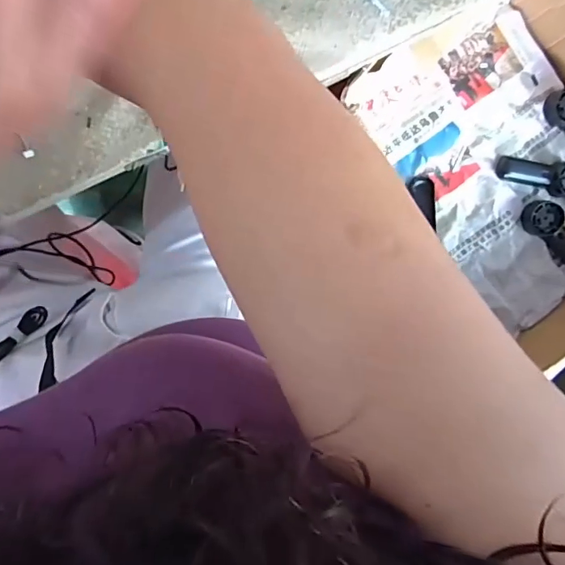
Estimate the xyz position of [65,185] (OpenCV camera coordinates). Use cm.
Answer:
(-18.3, -8.3, 39.0)

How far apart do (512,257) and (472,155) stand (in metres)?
0.192

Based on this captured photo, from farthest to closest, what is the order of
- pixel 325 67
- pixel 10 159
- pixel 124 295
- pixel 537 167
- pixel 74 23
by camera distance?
pixel 537 167 > pixel 124 295 > pixel 325 67 > pixel 10 159 > pixel 74 23

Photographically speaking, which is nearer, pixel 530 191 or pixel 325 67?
pixel 325 67

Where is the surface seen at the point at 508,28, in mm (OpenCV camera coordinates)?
(390, -439, 779)

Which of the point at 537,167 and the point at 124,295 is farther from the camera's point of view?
the point at 537,167

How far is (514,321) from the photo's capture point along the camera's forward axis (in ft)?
2.586

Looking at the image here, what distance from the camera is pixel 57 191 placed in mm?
391

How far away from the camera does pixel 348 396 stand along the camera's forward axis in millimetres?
145

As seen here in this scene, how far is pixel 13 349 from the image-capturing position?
19.53 inches

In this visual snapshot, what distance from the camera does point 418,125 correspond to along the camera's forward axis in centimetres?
75.0

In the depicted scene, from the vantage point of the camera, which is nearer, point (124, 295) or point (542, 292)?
point (124, 295)

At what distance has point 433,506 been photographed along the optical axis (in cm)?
12.9

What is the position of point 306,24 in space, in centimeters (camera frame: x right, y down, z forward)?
(2.2, -22.8, 40.1)

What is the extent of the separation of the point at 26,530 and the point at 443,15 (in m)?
0.480

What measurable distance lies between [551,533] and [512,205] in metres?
0.780

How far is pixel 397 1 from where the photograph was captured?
1.352 feet

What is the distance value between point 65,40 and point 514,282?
81.7 cm

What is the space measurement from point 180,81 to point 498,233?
0.739m

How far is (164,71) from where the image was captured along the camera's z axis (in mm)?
175

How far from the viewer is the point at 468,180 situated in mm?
778

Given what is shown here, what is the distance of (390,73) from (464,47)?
0.139 metres

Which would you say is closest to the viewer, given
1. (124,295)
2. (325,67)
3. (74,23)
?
(74,23)
